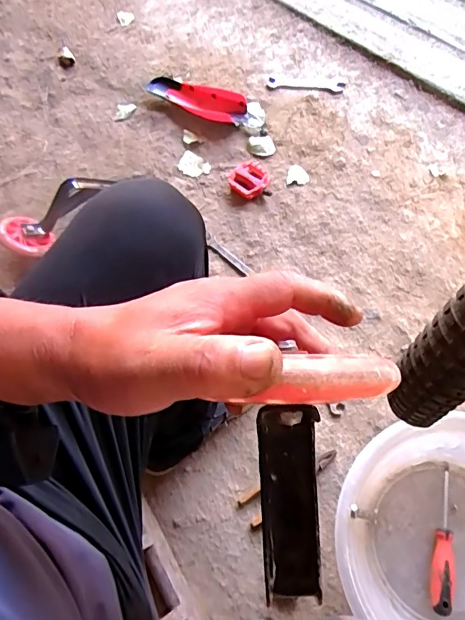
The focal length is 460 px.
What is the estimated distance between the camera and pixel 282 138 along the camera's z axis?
993 mm

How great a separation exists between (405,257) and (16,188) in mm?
840

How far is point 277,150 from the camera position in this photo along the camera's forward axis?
979mm

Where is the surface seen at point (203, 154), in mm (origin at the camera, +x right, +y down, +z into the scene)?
(-63, -344, 1016)

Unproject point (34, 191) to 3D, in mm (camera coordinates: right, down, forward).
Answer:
(-441, -266, 1052)

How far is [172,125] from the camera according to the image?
3.414ft

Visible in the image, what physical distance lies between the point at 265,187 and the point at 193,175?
17.2cm

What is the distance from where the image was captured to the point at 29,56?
1200mm

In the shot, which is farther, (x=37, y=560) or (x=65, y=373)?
(x=37, y=560)

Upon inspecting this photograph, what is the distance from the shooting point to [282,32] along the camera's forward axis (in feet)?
3.51

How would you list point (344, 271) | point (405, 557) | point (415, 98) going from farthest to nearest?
point (415, 98) → point (344, 271) → point (405, 557)

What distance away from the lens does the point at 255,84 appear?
41.72 inches

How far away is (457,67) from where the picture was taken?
38.93 inches

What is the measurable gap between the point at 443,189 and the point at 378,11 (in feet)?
1.59

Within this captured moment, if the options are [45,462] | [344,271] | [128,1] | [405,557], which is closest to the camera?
[45,462]

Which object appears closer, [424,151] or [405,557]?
[405,557]

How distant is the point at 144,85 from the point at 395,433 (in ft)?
2.92

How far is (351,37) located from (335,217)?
0.46 metres

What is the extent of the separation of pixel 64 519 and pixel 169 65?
3.448ft

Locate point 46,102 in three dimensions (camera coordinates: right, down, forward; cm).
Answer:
(-44.3, -50.0, 112.2)

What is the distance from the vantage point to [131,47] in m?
1.13

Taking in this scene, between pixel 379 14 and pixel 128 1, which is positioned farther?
pixel 128 1

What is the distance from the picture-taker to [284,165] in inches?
37.96
